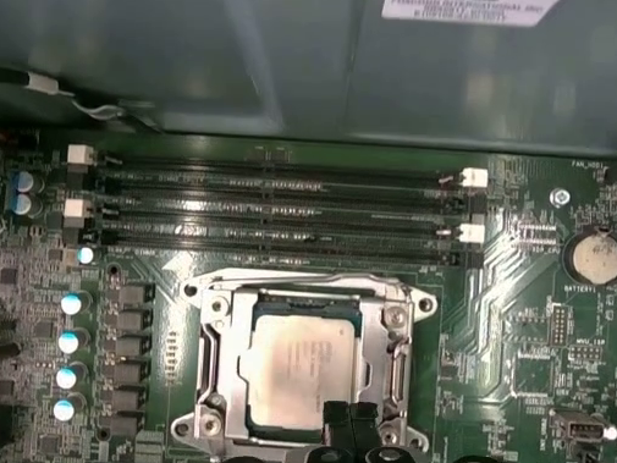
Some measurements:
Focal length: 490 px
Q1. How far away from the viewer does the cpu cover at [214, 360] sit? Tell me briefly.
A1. The cpu cover at [214, 360] lies at roughly 0.189 m from the camera.

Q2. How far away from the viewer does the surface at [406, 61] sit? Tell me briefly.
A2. The surface at [406, 61] lies at roughly 0.116 m from the camera.

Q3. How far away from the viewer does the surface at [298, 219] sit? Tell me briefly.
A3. The surface at [298, 219] lies at roughly 0.193 m from the camera.

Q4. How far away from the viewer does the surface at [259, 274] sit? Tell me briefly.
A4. The surface at [259, 274] lies at roughly 0.194 m from the camera.

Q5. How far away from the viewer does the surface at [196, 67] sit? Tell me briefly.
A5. The surface at [196, 67] lies at roughly 0.136 m from the camera.

